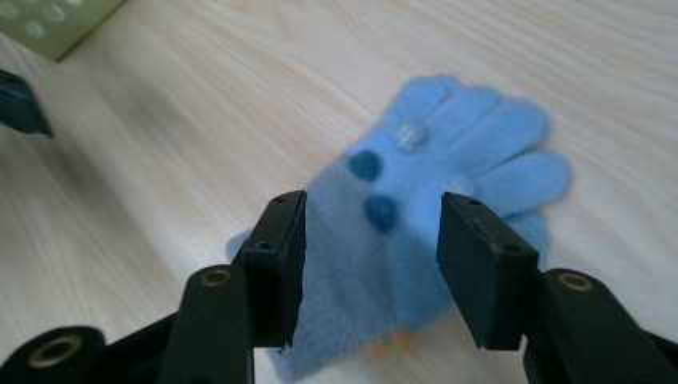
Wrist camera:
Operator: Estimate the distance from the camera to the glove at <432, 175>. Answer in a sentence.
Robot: Along the camera's viewing axis, the glove at <432, 175> is 14.3 cm out.
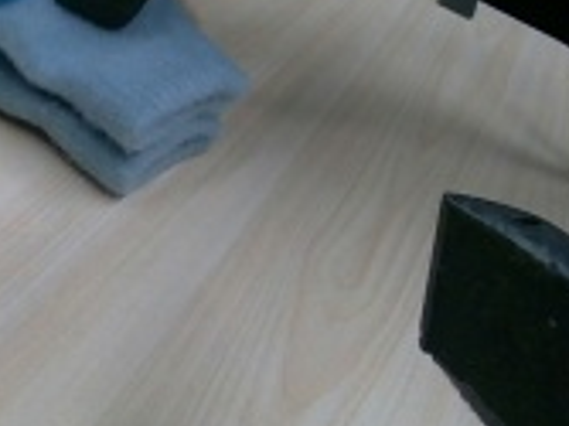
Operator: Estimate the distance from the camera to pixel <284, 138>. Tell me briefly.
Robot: Along the camera's viewing axis, pixel <284, 138> is 28.2 cm out.
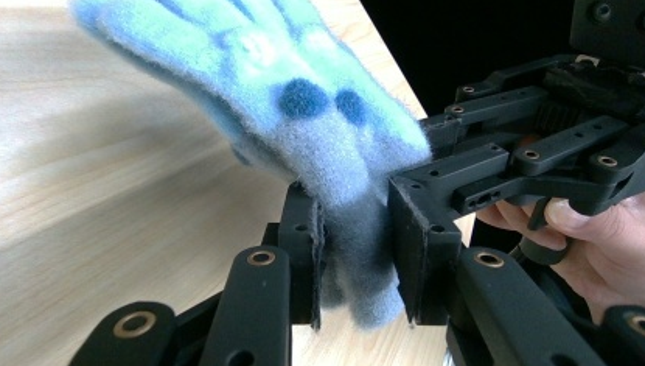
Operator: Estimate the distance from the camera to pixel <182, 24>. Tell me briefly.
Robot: Along the camera's viewing axis, pixel <182, 24> is 8.0 cm out.
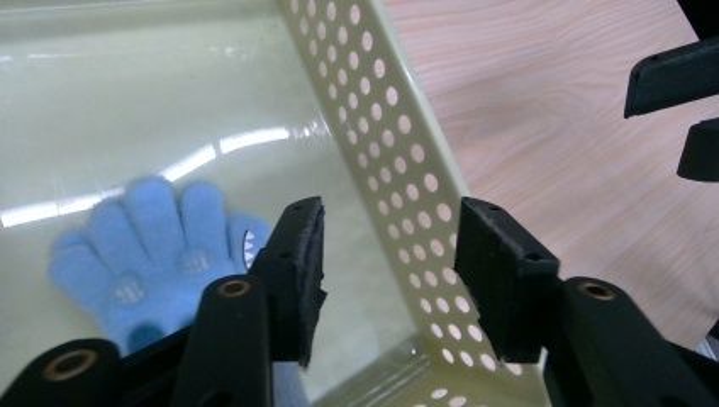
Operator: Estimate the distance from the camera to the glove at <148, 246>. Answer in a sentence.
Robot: Along the camera's viewing axis, the glove at <148, 246> is 16.8 cm out.
